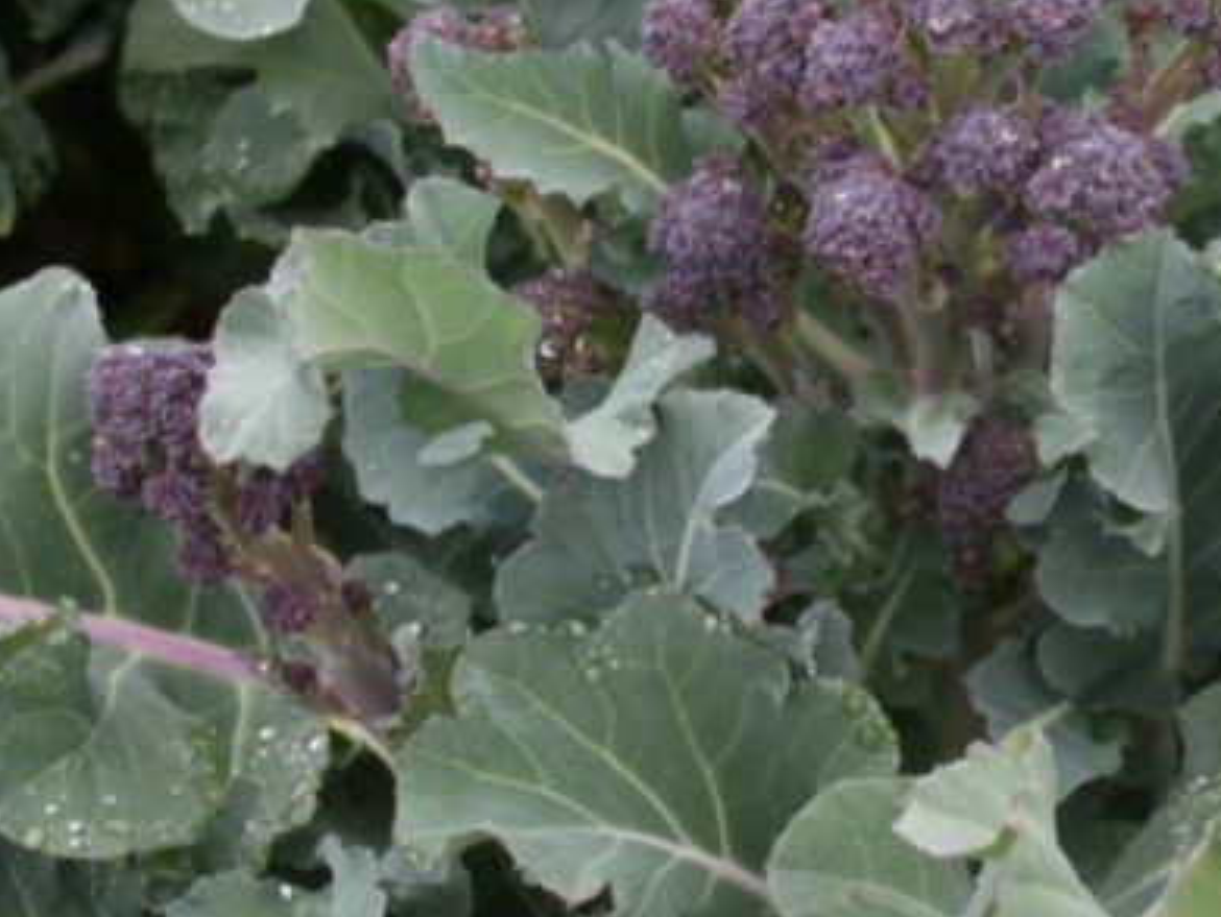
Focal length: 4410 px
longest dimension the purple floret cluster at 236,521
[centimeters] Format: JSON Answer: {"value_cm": 9.0}
